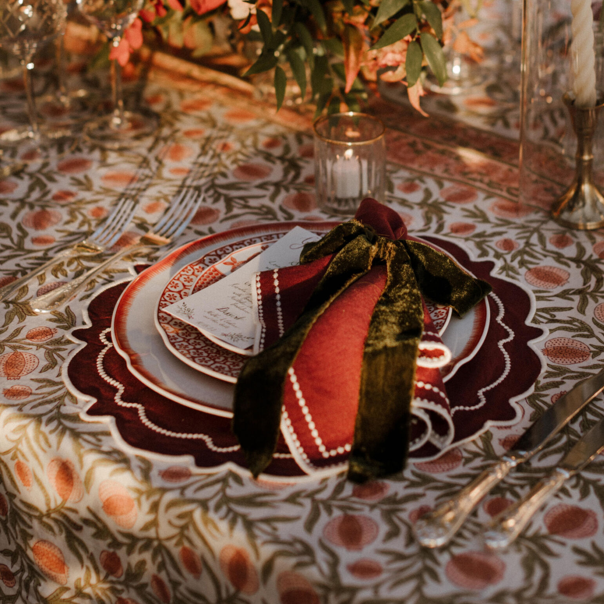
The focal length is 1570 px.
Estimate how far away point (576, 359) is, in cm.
110.2
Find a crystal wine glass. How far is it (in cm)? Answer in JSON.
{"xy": [110, 0], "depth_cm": 139.5}
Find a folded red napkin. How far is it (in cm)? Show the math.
Position in the image: (345, 350)
Opposite edges: (303, 468), (404, 227)
Size in pixels = √((404 − 303)² + (468 − 227)²) = 261 px
Actual size ≈ 17.1 cm
Depth = focal length × actual size / size in pixels = 1570 × 17.1 / 261 = 102.9 cm
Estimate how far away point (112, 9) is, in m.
1.398
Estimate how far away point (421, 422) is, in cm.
103.1
